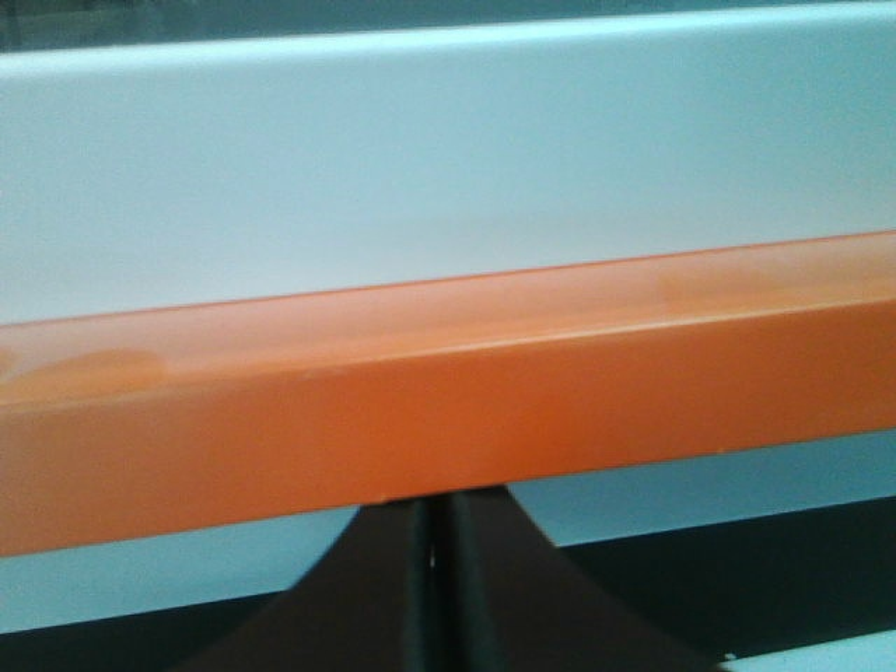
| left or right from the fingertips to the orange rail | left |
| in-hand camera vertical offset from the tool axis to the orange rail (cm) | 2.8 up |
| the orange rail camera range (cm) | 8.6 |
